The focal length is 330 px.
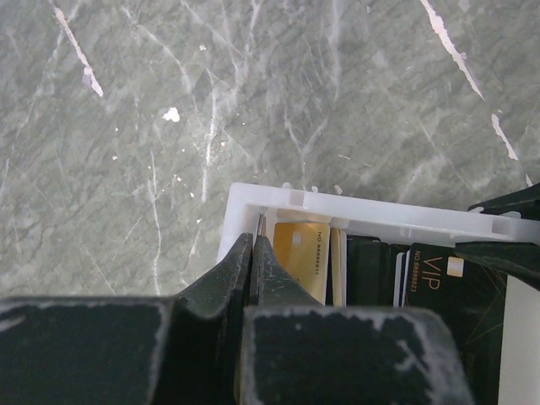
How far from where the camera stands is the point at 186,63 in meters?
0.242

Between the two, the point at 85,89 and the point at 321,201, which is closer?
the point at 321,201

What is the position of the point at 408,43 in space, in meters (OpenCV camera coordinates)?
(0.086, -0.100, 0.202)

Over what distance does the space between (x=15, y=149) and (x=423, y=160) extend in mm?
340

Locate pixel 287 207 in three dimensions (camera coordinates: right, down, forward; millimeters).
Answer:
(9, 2, 159)

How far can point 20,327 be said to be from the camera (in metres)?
0.032

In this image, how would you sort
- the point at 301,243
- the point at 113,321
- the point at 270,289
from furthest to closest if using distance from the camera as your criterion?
1. the point at 301,243
2. the point at 270,289
3. the point at 113,321

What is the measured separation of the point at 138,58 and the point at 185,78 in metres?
0.043

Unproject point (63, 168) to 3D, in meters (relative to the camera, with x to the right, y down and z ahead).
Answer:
(-0.179, -0.032, 0.285)

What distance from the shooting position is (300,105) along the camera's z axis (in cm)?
22.5

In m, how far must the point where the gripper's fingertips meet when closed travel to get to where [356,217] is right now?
0.042

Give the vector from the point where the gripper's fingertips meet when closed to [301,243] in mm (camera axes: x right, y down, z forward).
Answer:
(17, 3, 34)

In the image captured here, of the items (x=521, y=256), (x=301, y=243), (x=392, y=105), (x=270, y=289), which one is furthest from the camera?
(x=392, y=105)

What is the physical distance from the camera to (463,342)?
19.0 centimetres

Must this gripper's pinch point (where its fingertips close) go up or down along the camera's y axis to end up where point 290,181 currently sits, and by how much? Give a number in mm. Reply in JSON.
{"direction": "up", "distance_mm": 35}

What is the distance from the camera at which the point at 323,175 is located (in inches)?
8.95

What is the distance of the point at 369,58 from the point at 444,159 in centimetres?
7.9

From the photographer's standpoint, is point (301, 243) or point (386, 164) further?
point (386, 164)

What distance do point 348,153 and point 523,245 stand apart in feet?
0.371

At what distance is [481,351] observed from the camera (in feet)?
0.614

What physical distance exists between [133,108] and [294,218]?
16.9 cm

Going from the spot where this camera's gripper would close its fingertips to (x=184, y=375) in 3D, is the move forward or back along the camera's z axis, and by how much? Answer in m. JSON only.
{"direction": "back", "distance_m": 0.107}

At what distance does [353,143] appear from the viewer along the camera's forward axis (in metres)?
0.219

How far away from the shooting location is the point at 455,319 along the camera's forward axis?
7.52 inches

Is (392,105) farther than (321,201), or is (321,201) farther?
(392,105)

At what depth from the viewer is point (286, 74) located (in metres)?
0.224

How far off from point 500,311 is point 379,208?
10.5 cm
